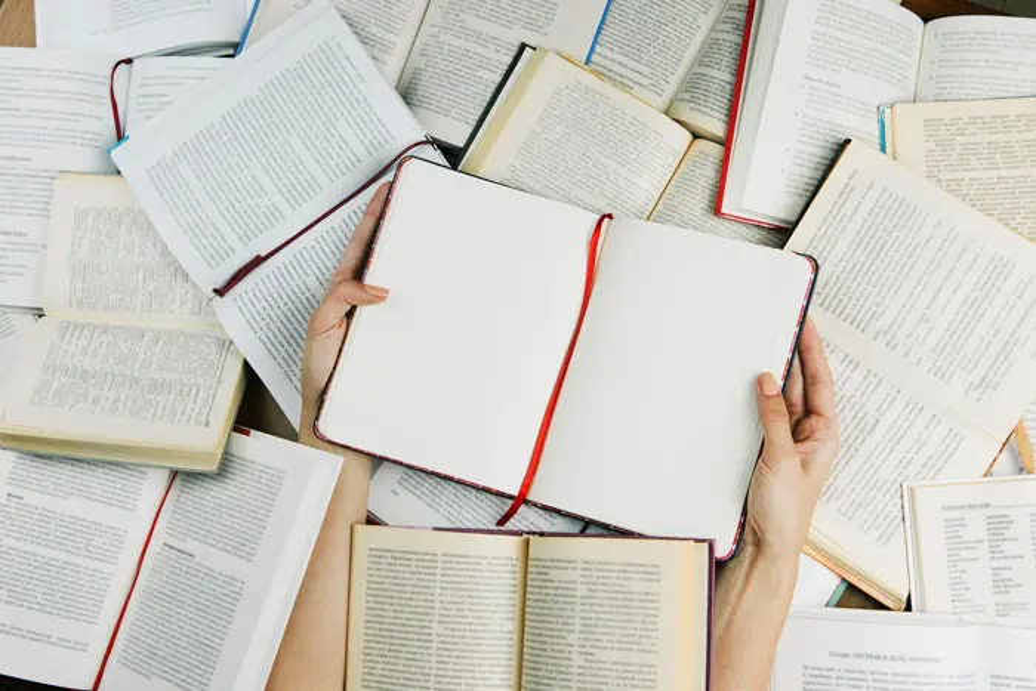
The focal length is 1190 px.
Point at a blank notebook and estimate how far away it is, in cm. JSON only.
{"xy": [520, 333], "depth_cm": 79.7}
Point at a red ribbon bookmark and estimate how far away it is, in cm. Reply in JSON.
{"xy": [561, 379], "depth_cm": 79.7}
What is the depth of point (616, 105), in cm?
88.4
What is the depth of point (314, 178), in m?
0.878
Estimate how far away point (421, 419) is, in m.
0.795
